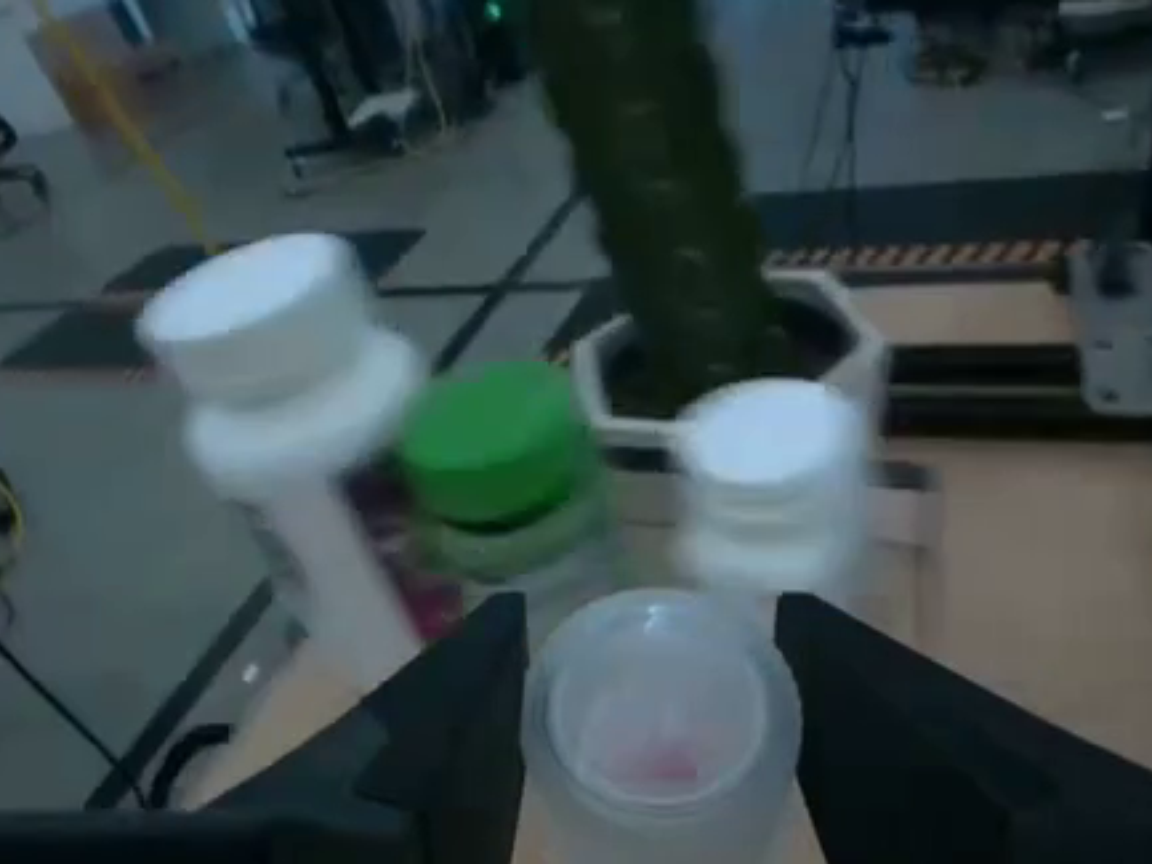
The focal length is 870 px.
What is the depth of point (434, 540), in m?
0.206
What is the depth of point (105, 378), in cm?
260.0
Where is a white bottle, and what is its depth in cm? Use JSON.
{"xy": [299, 376], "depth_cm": 19.1}
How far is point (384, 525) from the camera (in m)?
0.211
